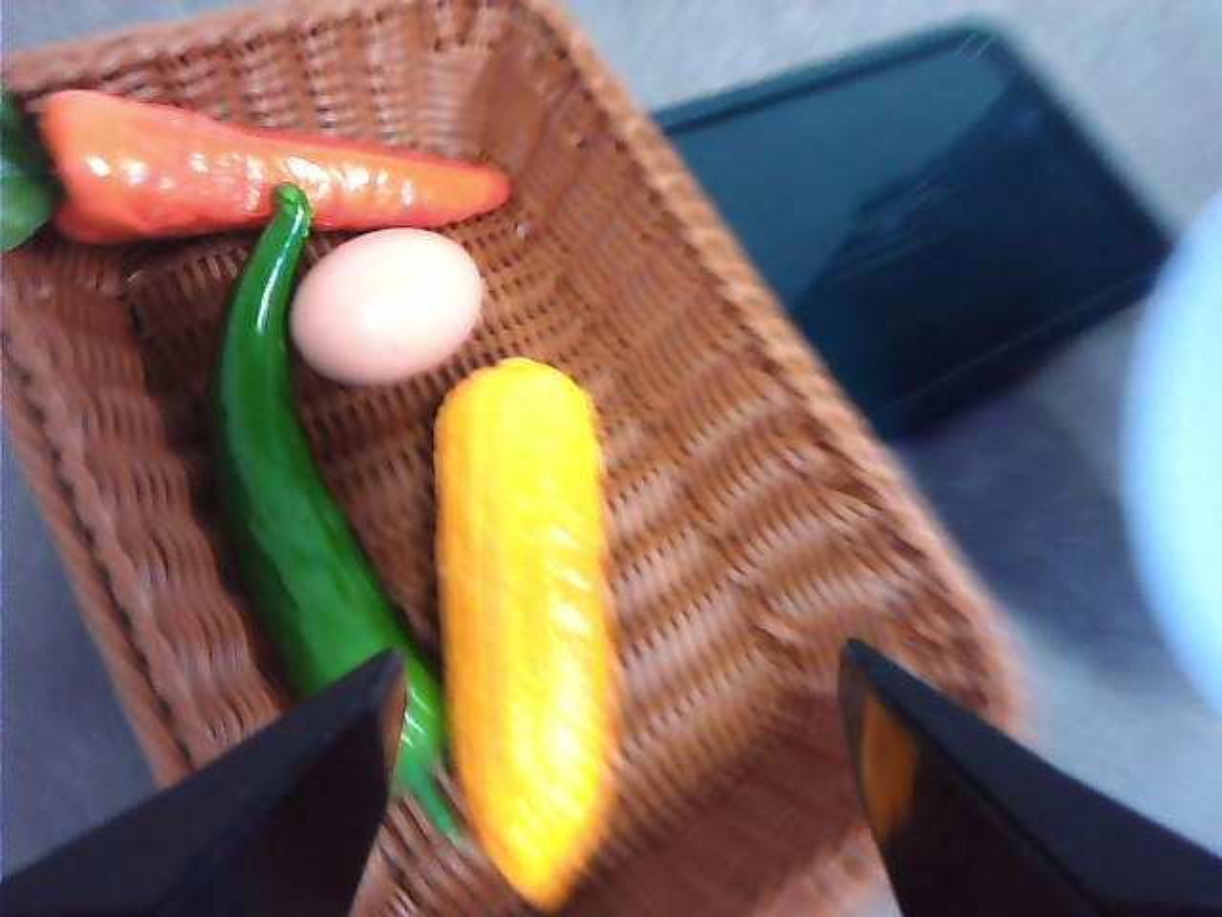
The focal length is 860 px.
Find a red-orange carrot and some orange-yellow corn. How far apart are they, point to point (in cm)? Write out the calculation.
Red-orange carrot: pixel (247, 170), depth ≈ 24.9 cm
Orange-yellow corn: pixel (524, 610), depth ≈ 22.4 cm
Difference across the image ≈ 14.7 cm
Depth difference = 24.9 - 22.4 = 2.5 cm
Straight-line distance = sqrt(difference across the image^2 + depth difference^2) = sqrt(14.7^2 + 2.5^2) = 14.9 cm
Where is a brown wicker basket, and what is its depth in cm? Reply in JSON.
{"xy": [762, 499], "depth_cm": 27.4}
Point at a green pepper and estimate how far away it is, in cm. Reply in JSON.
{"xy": [277, 499], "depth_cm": 23.1}
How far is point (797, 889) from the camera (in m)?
0.20
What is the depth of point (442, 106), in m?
0.32
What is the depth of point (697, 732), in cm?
26.6
